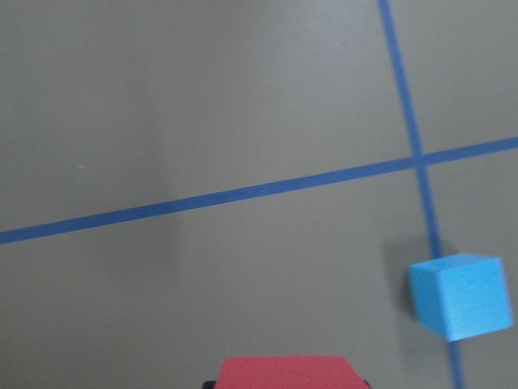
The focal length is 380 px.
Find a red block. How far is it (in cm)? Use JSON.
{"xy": [299, 372], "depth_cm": 14.0}
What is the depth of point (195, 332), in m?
0.308
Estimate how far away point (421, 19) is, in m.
0.336
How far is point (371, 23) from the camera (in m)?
0.334
